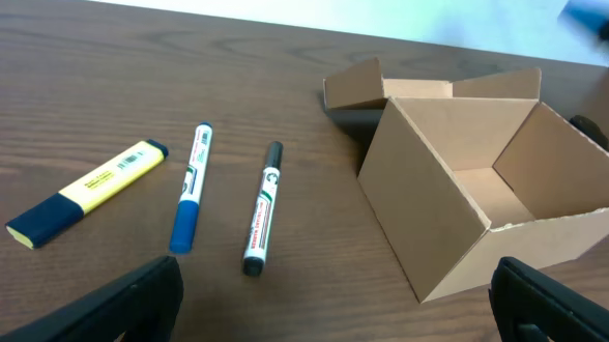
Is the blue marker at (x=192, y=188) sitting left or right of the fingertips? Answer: left
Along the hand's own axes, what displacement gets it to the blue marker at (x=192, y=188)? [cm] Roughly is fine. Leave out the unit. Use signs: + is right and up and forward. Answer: (-11, -7, 16)
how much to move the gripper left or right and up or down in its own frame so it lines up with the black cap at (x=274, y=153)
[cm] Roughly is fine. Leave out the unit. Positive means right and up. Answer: (-6, -7)
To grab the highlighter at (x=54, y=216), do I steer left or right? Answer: left
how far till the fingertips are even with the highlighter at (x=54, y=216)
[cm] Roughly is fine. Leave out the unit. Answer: 11
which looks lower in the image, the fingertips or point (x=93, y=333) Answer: point (x=93, y=333)
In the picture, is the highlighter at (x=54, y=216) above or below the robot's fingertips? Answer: above
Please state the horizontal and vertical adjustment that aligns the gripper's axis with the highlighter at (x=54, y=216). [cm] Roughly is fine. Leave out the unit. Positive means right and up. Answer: (-19, -6)
